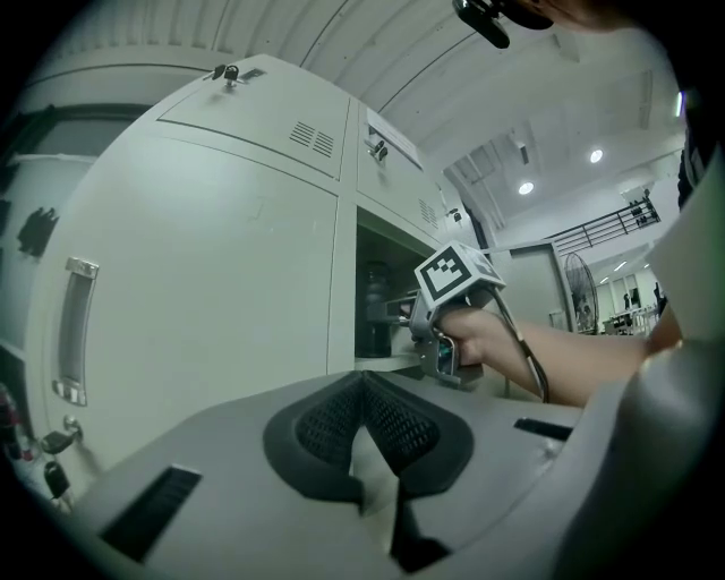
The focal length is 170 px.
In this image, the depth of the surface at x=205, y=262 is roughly 0.11 meters.
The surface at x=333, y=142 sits 0.23 meters from the camera.
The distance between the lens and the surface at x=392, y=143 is 0.38 meters.
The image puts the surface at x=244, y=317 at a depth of 0.12 meters.
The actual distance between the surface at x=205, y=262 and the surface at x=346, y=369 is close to 0.16 meters.
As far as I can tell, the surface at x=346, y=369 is 0.16 meters from the camera.
